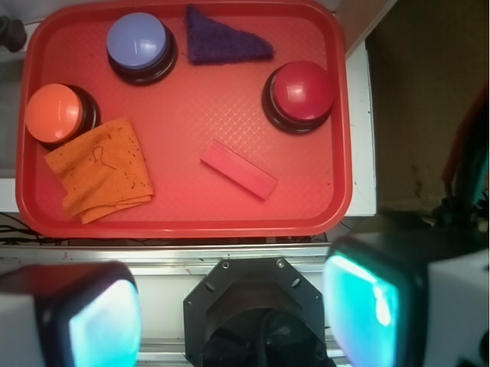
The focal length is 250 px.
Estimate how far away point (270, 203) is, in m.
0.302
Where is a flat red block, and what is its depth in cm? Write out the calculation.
Position in the image: (238, 169)
Edges: (206, 149), (272, 191)
Apparent size = sqrt((272 - 206)^2 + (191 - 149)^2) = 78 px
Real size: about 9.0 cm
Distance = focal length * real size / apparent size = 250 * 9.0 / 78 = 28.8 cm
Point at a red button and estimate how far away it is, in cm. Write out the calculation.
Position in the image: (300, 92)
Edges: (270, 86), (334, 96)
Apparent size = sqrt((334 - 270)^2 + (96 - 86)^2) = 65 px
Real size: about 7.3 cm
Distance = focal length * real size / apparent size = 250 * 7.3 / 65 = 28.1 cm
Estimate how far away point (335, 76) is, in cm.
29.3
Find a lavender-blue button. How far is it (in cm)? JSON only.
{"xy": [137, 42], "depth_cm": 26.8}
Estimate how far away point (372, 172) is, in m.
0.311
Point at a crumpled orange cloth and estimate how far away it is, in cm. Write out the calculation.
Position in the image: (102, 167)
Edges: (63, 186), (143, 156)
Apparent size = sqrt((143 - 63)^2 + (186 - 156)^2) = 85 px
Real size: about 9.7 cm
Distance = focal length * real size / apparent size = 250 * 9.7 / 85 = 28.5 cm
